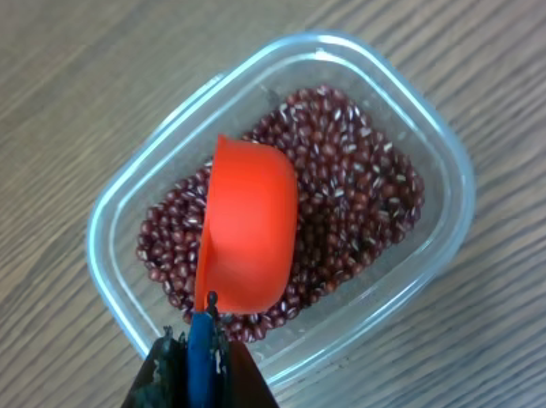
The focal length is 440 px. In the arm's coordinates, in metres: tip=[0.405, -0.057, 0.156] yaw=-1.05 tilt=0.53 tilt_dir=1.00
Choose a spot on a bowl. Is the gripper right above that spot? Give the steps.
Bowl: at (309, 59)
Where the gripper would land: (284, 278)
Offset right in the image ≈ 0.015 m
Offset up in the image ≈ 0.099 m
Image right, in the arm's axes = (cos(yaw), sin(yaw)) = (cos(-1.05), sin(-1.05)) = (0.498, -0.867)
Image up, in the arm's axes = (-sin(yaw), cos(yaw)) = (0.867, 0.498)
Move = offset right × image right + offset up × image up = 0.015 × (0.498, -0.867) + 0.099 × (0.867, 0.498) = (0.093, 0.036) m
Goal = tip + move = (0.405, -0.057) + (0.093, 0.036) = (0.498, -0.021) m
Distance to move = √(0.093² + 0.036²) = 0.100 m
Lined up (within 0.02 m)? 0.100 ≥ 0.02, so no
